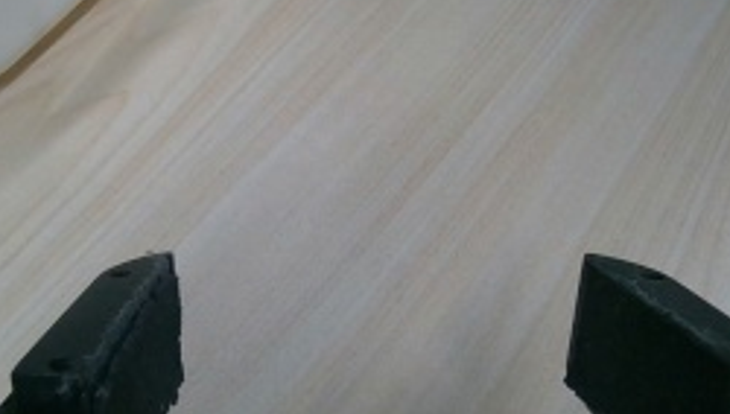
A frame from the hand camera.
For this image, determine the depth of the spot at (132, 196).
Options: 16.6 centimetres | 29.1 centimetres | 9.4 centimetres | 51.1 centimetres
16.6 centimetres
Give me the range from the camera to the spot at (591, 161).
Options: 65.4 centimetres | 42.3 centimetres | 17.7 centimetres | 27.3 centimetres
17.7 centimetres
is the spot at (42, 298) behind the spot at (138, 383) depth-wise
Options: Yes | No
Yes
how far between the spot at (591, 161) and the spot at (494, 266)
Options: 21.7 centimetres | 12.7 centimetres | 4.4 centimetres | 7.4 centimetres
4.4 centimetres
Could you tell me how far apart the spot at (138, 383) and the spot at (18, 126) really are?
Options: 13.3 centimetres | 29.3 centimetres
13.3 centimetres
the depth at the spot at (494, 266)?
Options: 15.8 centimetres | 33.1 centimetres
15.8 centimetres
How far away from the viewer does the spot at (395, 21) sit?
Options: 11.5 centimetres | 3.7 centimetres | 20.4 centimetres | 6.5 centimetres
20.4 centimetres
